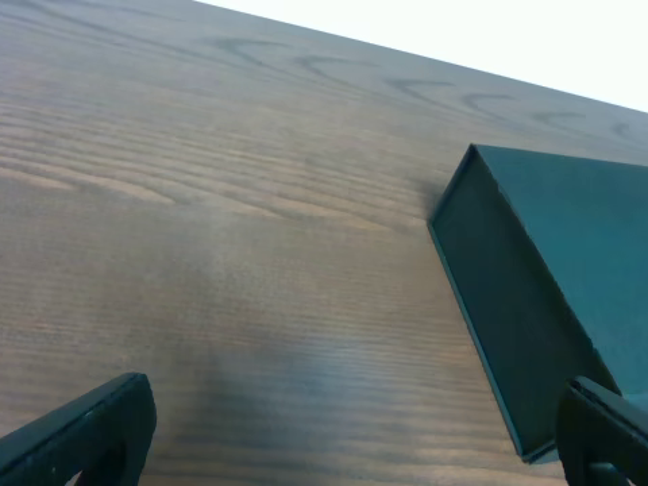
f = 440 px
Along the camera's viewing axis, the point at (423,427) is 23.7 cm out.
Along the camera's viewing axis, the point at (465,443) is 23.6 cm out.
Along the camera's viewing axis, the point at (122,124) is 34.8 cm out.
